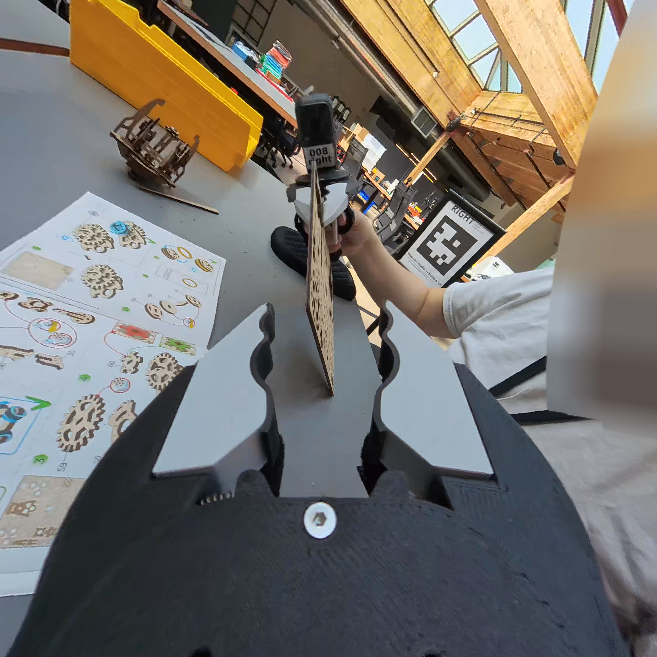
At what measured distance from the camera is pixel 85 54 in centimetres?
43.5

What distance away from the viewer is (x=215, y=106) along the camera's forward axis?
1.575 ft

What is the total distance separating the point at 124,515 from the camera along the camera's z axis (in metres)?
0.055

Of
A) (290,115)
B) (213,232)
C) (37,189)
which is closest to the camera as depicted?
(37,189)

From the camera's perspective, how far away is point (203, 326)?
250 millimetres

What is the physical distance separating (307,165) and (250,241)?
138 millimetres

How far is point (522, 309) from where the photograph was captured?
0.396m

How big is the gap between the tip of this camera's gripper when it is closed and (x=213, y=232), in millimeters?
301

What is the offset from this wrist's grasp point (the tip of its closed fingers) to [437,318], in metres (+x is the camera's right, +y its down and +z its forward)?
(0.203, -0.004, 0.362)

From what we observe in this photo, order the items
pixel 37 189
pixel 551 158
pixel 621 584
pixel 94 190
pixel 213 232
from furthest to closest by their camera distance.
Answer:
pixel 551 158, pixel 213 232, pixel 94 190, pixel 37 189, pixel 621 584

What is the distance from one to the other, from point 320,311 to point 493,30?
17.298ft

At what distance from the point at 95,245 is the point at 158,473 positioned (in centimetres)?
26.3

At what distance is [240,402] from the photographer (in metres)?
0.078

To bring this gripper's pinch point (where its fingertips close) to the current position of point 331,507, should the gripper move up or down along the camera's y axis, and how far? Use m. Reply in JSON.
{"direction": "down", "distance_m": 0.048}

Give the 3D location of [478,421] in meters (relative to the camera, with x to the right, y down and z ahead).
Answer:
(0.040, 0.024, 0.073)

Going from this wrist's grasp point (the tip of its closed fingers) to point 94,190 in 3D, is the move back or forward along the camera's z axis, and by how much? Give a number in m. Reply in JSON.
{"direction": "forward", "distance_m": 0.131}

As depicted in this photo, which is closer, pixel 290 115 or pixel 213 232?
pixel 213 232

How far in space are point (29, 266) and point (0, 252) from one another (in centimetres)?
2.0

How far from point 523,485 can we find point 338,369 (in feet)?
0.961

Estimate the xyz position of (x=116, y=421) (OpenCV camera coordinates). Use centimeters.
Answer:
(-11.9, 5.2, 15.5)

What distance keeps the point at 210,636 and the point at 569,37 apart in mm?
5808

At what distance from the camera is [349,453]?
267 mm

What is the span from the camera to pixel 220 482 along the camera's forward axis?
0.212 ft

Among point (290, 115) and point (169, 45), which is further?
point (290, 115)

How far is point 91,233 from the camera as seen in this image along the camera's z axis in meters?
0.246

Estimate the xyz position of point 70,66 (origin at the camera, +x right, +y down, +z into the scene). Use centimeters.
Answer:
(-40.5, -41.1, 43.2)

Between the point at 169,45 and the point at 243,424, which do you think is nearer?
the point at 243,424
